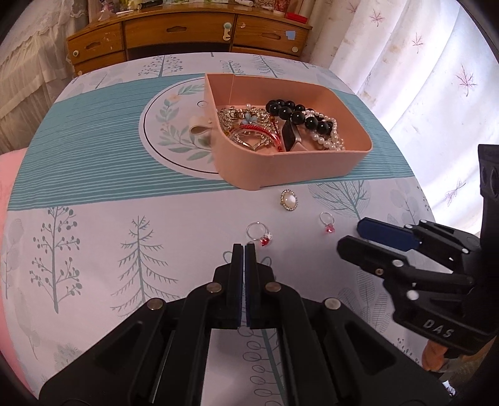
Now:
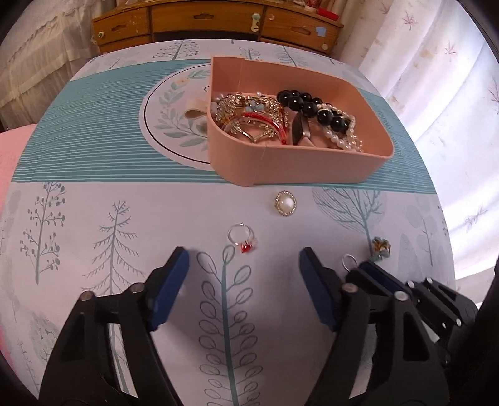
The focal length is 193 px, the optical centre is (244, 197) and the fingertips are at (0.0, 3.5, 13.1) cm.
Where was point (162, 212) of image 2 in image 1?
[183, 221]
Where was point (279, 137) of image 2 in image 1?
[275, 144]
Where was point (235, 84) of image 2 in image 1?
[227, 98]
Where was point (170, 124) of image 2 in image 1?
[172, 140]
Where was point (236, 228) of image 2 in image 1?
[252, 227]
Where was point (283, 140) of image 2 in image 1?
[279, 146]
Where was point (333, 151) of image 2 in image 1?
[323, 152]
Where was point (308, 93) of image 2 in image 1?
[291, 101]
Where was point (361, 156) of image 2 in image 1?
[345, 153]
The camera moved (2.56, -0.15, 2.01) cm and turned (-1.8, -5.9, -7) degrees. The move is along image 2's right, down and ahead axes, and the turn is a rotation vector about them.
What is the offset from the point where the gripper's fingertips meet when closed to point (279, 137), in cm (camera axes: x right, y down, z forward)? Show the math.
In image 1: (275, 144)
Lens distortion: small
Corrected for the turn = (275, 144) rotated by (1.8, 5.9, 7) degrees = (303, 142)
Shift in x = 303 - 279 = 24 px
Pixels from centre = 303 - 244 = 59 px
Depth = (focal length * move right - pixels from centre * move ahead) / shift = (193 * 2.56 - 59 * 2.01) / 24 = (494.08 - 118.59) / 24 = 375.49 / 24 = 15.6 cm
Right of the camera: about 3.0 cm
Down from the camera: about -5.1 cm
Offset = (right, down, depth) - fingertips = (3.0, -5.1, 15.6) - (0.0, 3.5, 13.1) = (3.0, -8.6, 2.5) cm
Is that point where the fingertips would close? no
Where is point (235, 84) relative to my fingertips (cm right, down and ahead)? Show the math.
In image 1: (227, 98)
Lens distortion: noticeable, but triangulation still works here
Corrected for the turn = (227, 98) rotated by (1.8, 5.9, 7) degrees = (260, 90)
Shift in x = 260 - 235 = 25 px
Pixels from centre = 260 - 244 = 16 px
Depth = (focal length * move right - pixels from centre * move ahead) / shift = (193 * 2.56 - 16 * 2.01) / 25 = (494.08 - 32.16) / 25 = 461.92 / 25 = 18.5 cm
Right of the camera: about -0.9 cm
Down from the camera: about -12.4 cm
Offset = (right, down, depth) - fingertips = (-0.9, -12.4, 18.5) - (0.0, 3.5, 13.1) = (-0.9, -15.9, 5.4) cm
Is that point where the fingertips would close? no
